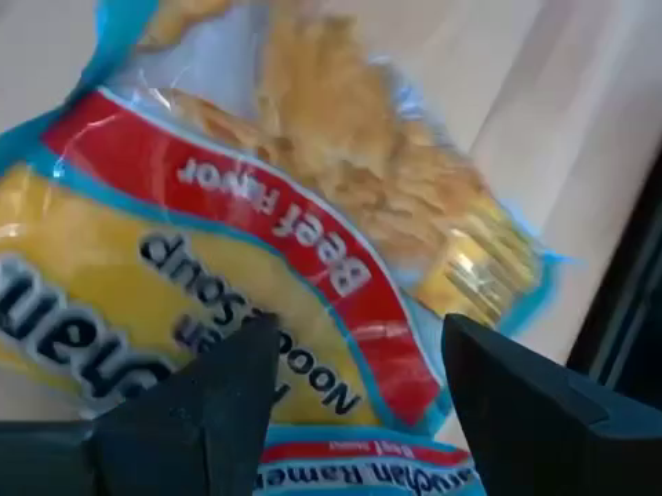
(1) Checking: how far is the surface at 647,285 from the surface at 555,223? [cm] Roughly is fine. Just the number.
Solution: 5
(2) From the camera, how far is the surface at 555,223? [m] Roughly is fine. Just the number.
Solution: 0.21
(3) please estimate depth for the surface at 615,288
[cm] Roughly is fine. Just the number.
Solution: 22
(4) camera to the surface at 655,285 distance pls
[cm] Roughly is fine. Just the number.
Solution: 21
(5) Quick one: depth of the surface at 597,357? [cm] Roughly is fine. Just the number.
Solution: 21
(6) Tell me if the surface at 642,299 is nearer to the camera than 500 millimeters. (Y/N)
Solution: Y.
